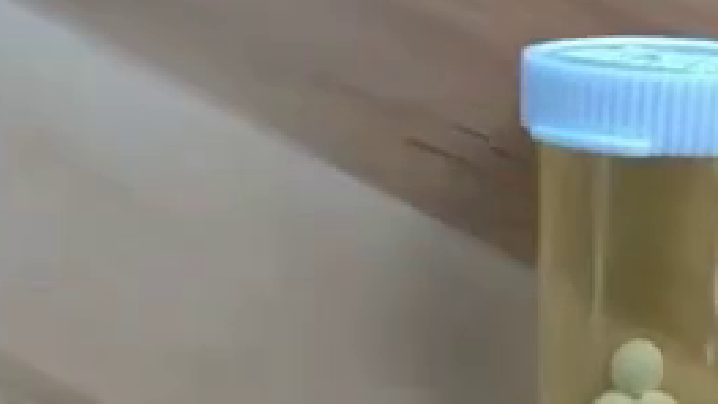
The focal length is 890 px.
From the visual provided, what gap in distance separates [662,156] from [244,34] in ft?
0.17

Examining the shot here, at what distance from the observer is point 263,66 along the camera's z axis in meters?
0.11

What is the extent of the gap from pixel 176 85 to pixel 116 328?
0.109 ft

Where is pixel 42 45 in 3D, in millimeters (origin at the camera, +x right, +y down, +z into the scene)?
(-35, -18, 114)

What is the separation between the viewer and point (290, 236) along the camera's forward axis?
111mm

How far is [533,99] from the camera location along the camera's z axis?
3.29 inches

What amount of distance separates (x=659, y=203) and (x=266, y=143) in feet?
0.16

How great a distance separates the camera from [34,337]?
0.12m

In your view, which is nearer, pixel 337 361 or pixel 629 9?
pixel 629 9

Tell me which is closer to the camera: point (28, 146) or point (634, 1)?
point (634, 1)

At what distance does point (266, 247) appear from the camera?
11.2 cm

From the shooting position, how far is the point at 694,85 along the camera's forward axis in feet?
0.24

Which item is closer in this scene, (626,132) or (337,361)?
(626,132)

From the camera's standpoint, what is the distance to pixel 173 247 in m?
0.12

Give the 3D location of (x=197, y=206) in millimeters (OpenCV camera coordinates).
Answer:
(-19, 1, 113)

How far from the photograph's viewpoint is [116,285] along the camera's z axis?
0.12m

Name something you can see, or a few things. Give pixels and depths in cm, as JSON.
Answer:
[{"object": "loose yellow bottle", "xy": [659, 339], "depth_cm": 8.3}]
